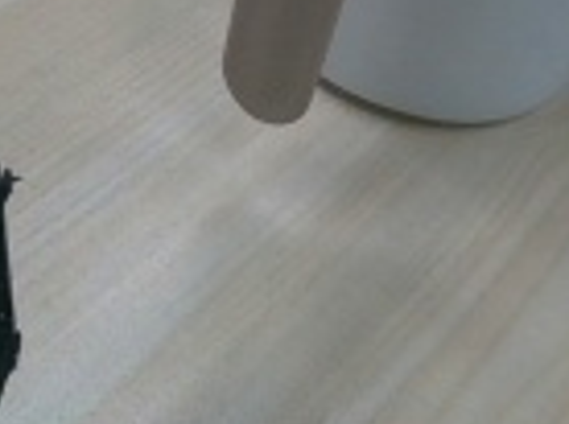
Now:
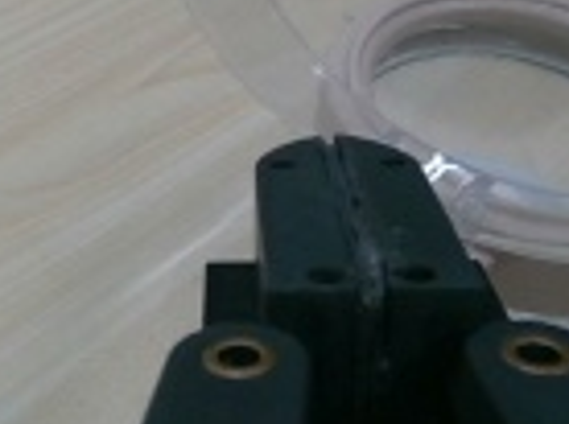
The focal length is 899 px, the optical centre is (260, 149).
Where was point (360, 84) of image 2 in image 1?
out of view
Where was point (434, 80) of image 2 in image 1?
out of view
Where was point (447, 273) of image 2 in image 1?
on the gripper
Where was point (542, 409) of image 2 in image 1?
on the gripper
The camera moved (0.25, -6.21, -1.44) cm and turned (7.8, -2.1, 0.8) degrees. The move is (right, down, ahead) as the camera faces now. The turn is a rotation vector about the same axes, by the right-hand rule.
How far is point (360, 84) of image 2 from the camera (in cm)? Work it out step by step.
Same point in image 1: out of view, so can't triangulate
Depth ≈ 17.6 cm
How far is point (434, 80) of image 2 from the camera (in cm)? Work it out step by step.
Same point in image 1: out of view, so can't triangulate
Depth ≈ 19.1 cm
